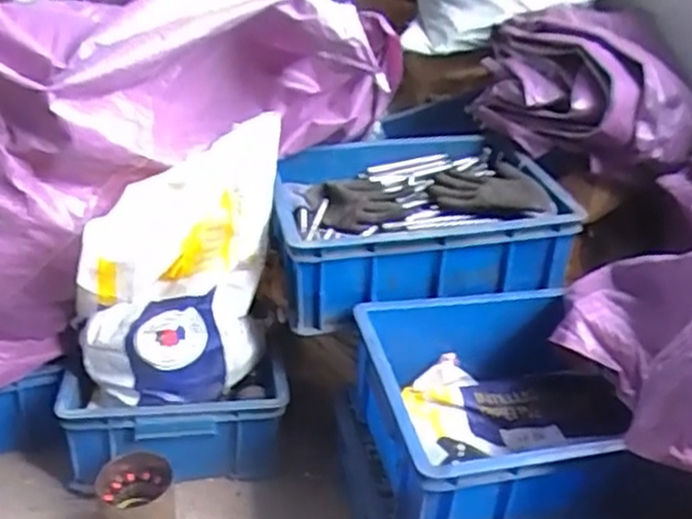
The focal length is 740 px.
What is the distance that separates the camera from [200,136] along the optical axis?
104.5cm

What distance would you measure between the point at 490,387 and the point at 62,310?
1.899ft

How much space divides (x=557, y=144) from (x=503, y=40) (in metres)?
0.237

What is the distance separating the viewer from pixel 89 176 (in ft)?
2.717

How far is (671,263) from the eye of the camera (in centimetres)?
86.9

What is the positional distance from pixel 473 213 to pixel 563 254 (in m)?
0.132

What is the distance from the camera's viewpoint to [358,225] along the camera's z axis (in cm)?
105.1

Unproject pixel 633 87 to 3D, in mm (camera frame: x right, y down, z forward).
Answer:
(391, -234, 1005)

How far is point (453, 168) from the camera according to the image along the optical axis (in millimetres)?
1143

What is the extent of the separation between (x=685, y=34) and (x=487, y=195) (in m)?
0.616

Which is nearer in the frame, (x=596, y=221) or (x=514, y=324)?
(x=514, y=324)

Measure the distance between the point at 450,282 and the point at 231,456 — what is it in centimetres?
38.2

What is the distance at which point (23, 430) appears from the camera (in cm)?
101.5

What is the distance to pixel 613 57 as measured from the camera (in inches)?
40.54

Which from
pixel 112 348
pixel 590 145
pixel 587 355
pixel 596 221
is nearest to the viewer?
pixel 587 355

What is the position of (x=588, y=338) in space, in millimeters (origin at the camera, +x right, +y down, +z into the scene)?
(285, 93, 869)

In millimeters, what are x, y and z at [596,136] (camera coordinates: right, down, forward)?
(357, -175, 1054)

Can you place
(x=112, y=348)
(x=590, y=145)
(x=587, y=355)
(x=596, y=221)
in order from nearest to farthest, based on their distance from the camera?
1. (x=587, y=355)
2. (x=112, y=348)
3. (x=590, y=145)
4. (x=596, y=221)

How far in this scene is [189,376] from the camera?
0.955 metres

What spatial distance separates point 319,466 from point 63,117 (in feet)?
1.860

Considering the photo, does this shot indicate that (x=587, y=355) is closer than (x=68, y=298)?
Yes

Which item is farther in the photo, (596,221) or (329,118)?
(596,221)

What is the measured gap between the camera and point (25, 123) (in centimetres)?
77.1
